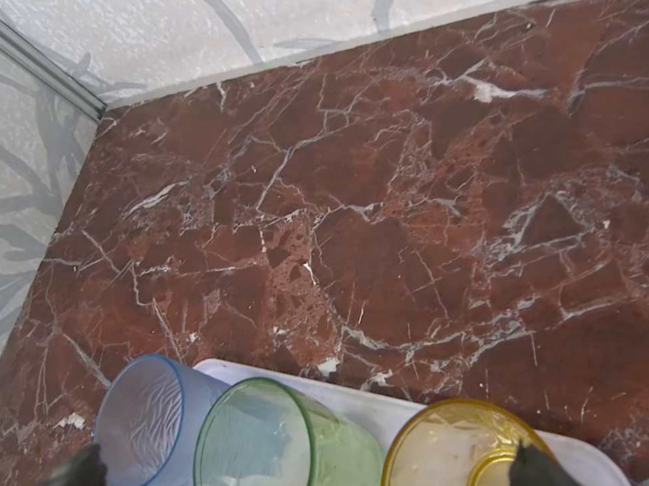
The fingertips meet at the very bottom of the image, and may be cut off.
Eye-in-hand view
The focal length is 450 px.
Prompt: Side of the tray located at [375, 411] with respect to the end effector: left or right?
Response: Right.

Prompt: What forward advance puts the fingertips level with the tray?
Response: 20.2 cm.

